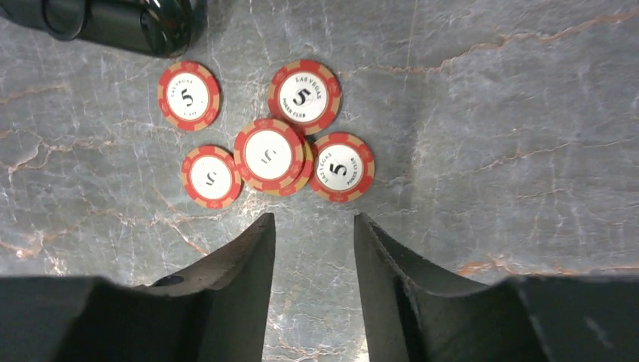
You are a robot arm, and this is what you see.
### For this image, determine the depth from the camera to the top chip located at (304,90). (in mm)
176 millimeters

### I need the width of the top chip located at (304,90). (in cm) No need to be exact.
4 centimeters

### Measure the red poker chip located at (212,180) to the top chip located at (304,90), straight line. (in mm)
79 millimeters

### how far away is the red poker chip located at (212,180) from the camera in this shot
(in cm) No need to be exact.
20 centimeters

